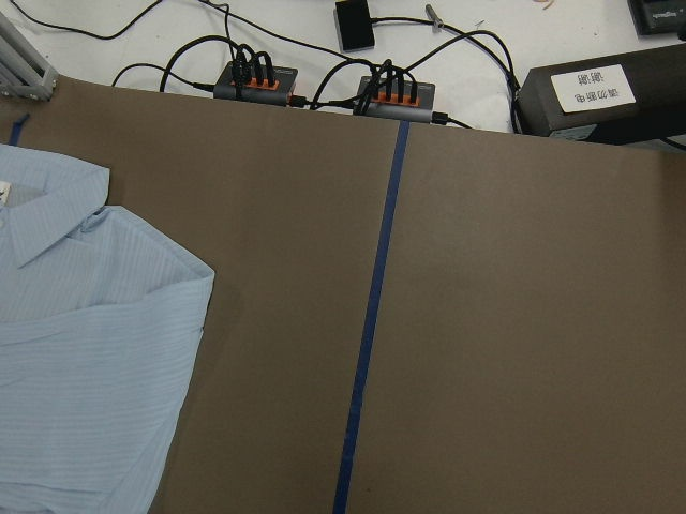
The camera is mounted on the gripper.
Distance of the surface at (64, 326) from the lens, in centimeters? Maybe 45.6 cm.
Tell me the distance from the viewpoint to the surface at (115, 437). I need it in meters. Maybe 0.422 m.
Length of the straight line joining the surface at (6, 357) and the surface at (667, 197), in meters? Roughly 0.627 m.
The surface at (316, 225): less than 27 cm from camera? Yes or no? no
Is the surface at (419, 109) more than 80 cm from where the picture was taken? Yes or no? no
